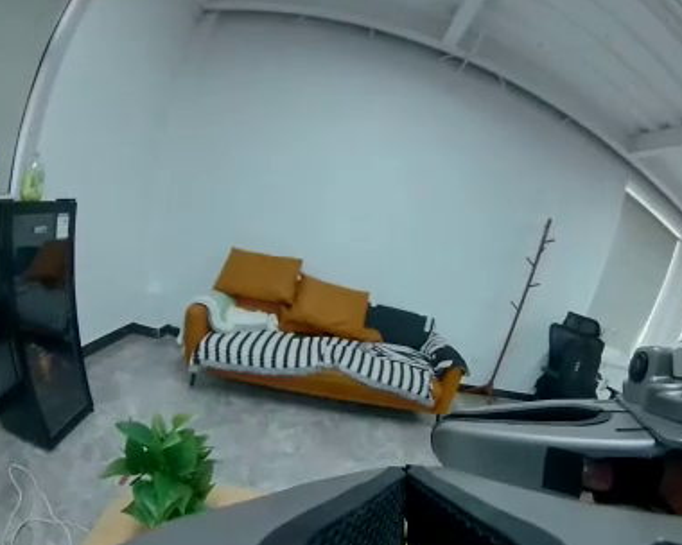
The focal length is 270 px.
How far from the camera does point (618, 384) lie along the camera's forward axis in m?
1.546

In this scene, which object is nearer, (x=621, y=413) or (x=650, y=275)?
(x=621, y=413)

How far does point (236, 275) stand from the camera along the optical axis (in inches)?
74.26

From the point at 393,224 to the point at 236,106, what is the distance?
1.512 meters

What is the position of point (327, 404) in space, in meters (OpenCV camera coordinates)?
(-0.117, 0.871, 1.692)

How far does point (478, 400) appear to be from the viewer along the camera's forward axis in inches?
79.34

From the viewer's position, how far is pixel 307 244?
2089 millimetres

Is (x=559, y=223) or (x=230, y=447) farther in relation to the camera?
(x=559, y=223)

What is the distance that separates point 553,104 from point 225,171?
2.648 meters

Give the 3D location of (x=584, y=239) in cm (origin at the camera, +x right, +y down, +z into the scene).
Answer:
(219.6, -42.5, 191.9)

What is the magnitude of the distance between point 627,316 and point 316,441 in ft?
11.431

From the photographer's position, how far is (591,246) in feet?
6.295

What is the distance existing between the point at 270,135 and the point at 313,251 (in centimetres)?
93.1

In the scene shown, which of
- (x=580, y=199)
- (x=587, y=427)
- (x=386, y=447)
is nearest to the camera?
(x=587, y=427)

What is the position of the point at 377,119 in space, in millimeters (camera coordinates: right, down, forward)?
(231, -1159, 1970)

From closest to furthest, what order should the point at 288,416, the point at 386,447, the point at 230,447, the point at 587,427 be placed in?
the point at 587,427, the point at 230,447, the point at 386,447, the point at 288,416

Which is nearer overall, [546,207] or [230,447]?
[230,447]

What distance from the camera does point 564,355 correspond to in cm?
154.4

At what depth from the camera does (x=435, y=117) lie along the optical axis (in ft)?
6.364

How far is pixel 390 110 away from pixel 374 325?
1.634 metres

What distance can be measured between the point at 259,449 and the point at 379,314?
4.058 feet

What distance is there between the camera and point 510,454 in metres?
0.081

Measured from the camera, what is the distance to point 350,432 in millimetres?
1444
